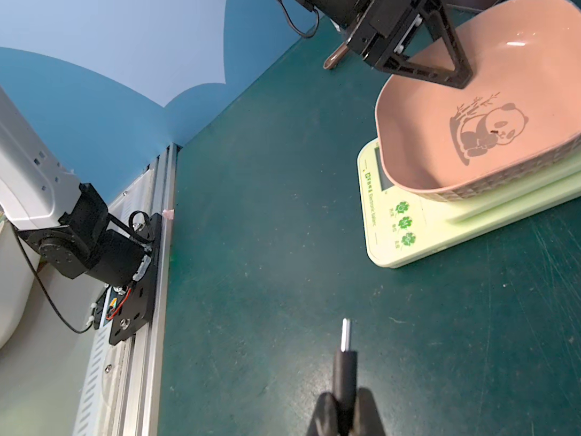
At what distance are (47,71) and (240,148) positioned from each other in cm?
37.9

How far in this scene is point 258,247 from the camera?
41.9 cm

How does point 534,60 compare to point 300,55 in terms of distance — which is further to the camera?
point 300,55

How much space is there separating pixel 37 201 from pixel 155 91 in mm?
353

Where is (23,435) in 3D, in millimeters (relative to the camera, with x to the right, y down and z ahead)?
(-349, 270, 536)

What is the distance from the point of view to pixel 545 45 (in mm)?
238

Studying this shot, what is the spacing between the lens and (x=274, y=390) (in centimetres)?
30.1

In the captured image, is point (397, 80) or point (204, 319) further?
point (204, 319)

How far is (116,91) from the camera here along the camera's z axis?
717mm

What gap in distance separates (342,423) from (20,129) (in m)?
0.451

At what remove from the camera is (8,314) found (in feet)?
2.337

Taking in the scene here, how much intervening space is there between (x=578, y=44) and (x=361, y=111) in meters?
0.238

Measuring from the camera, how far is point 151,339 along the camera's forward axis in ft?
1.514

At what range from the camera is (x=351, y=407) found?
90 mm

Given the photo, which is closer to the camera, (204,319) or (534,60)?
(534,60)

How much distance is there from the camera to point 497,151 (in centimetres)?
23.5

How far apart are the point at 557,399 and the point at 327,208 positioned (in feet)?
0.808

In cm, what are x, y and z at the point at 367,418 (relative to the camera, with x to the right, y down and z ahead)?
(1.8, 4.2, 8.1)

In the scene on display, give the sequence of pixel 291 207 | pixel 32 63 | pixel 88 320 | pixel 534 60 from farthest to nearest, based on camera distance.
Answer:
pixel 32 63, pixel 88 320, pixel 291 207, pixel 534 60

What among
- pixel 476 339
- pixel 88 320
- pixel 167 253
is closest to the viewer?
pixel 476 339

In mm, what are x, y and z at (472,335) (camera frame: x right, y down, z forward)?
(117, 70, 218)

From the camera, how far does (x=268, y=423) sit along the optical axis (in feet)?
0.948

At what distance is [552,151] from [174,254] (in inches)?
18.96
